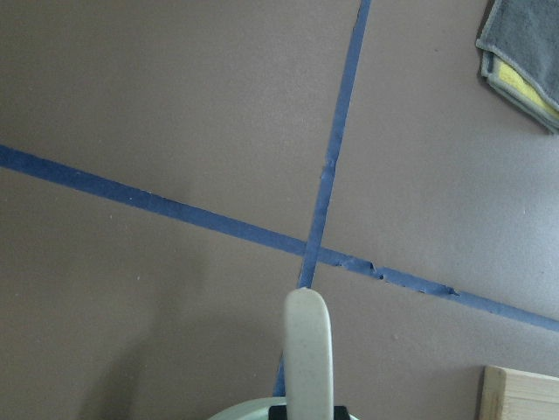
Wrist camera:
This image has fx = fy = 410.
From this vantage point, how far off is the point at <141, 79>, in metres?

The depth of the point at <141, 79> is 0.214 metres.

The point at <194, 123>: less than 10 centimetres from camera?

nope

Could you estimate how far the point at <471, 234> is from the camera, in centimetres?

Looking through the camera, the point at <471, 234> is about 31.8 centimetres away.

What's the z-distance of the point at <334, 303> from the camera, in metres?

In this image, the depth of the point at <334, 303> is roughly 0.258 metres.

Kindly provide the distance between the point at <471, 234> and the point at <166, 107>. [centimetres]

The Euclidean distance from the point at <471, 234> to the point at <166, 107> measures 24.4 centimetres.

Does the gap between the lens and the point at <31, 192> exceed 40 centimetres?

nope

